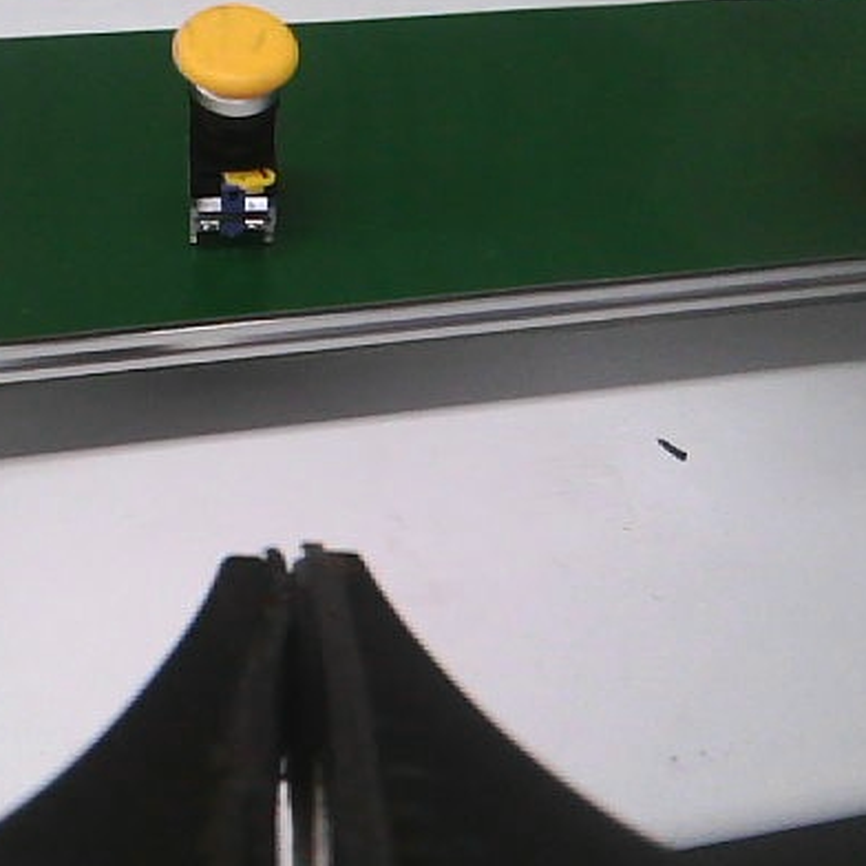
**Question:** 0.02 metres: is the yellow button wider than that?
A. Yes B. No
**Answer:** A

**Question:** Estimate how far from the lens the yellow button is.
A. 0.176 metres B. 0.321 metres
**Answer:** B

